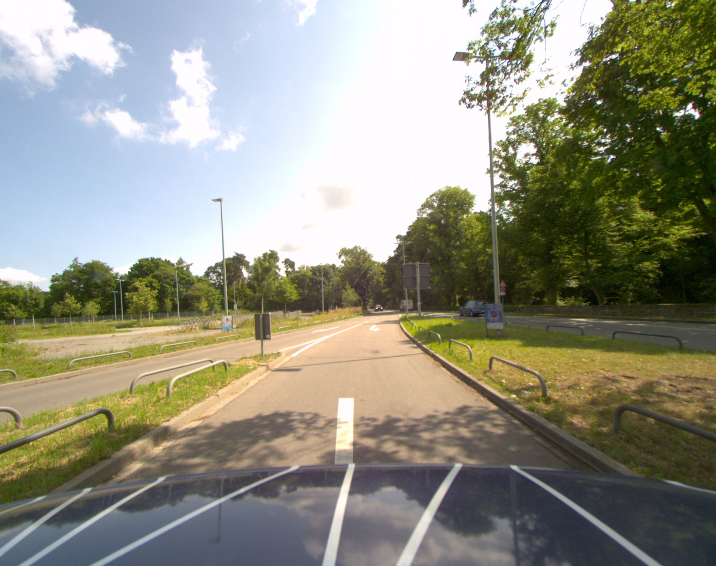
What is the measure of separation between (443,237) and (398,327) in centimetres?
3708

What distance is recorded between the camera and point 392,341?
13975 mm

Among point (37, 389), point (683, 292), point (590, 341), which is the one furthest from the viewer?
point (683, 292)

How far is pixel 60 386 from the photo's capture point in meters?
7.82

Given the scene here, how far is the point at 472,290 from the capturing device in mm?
48119

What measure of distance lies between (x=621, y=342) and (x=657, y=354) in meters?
1.81

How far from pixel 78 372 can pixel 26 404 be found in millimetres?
3146

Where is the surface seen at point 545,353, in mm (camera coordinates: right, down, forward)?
(4961, 1879, 8347)

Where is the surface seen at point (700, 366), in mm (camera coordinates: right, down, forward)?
(6569, 1618, 6081)

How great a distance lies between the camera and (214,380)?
252 inches

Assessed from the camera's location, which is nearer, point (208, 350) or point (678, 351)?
point (678, 351)

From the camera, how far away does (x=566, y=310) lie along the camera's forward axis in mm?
27122

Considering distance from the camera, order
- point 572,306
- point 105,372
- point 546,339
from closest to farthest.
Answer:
point 105,372 → point 546,339 → point 572,306

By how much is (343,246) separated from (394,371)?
73.3 m

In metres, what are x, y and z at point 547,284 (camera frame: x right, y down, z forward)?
(19.51, 0.27, 32.95)

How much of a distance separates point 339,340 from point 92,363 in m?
9.26

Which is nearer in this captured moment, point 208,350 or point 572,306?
point 208,350

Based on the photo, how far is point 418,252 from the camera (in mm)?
57738

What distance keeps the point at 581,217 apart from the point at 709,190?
6.18 metres

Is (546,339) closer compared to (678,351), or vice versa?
(678,351)

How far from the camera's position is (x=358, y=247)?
78937 millimetres

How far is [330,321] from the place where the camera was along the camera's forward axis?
3230cm

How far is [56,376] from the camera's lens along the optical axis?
8442 mm
